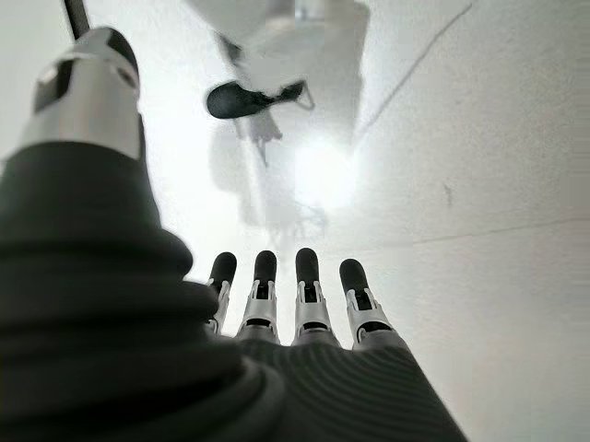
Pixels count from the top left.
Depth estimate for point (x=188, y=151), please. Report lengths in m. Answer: about 0.56 meters
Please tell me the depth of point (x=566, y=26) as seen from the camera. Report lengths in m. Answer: about 0.51 meters
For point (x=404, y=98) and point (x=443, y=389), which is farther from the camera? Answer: point (x=443, y=389)
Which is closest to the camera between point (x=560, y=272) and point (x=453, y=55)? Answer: point (x=453, y=55)
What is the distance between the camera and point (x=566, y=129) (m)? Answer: about 0.55 meters
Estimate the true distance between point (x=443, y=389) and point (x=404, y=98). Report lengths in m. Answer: about 0.66 meters
